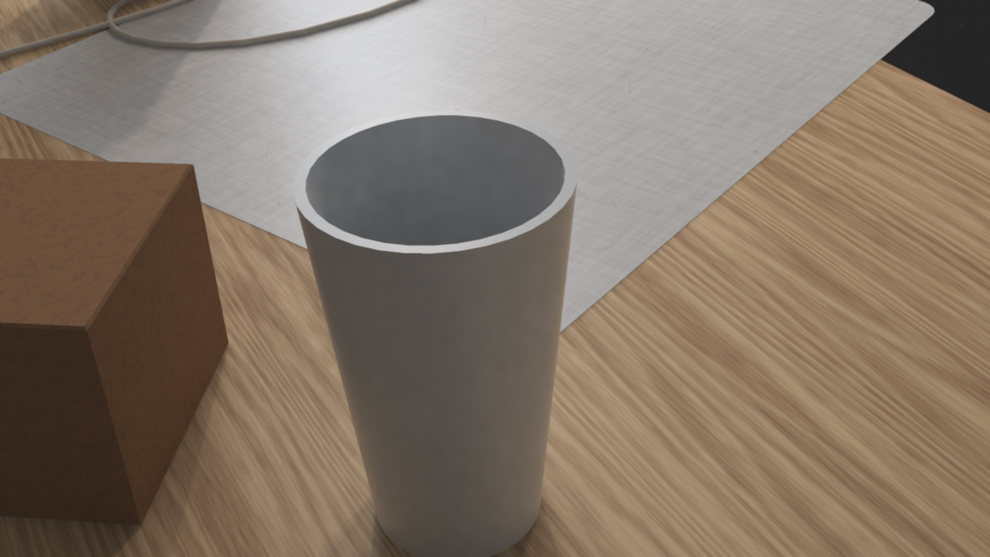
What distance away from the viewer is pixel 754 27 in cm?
62.6

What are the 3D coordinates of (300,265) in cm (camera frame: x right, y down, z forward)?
(-7.3, -0.5, 46.2)

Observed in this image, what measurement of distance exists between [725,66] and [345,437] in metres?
0.301

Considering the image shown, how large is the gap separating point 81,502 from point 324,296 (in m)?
0.111

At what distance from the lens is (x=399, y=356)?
29.0 cm

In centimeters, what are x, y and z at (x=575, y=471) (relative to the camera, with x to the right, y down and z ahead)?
(2.4, 5.7, 36.6)

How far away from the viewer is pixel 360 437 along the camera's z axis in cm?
32.6

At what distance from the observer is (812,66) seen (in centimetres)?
58.7

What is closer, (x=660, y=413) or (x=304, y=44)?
(x=660, y=413)

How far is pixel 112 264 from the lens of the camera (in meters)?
0.337

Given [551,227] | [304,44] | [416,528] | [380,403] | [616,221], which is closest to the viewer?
[551,227]

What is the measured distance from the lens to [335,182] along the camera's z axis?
314 mm

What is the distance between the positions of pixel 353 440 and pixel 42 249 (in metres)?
0.107

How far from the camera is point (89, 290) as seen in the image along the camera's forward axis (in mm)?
327

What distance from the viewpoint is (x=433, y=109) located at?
1.849ft

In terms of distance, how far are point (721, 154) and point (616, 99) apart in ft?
0.221

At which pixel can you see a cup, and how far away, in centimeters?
(444, 314), 28.0 centimeters

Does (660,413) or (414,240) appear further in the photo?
(660,413)
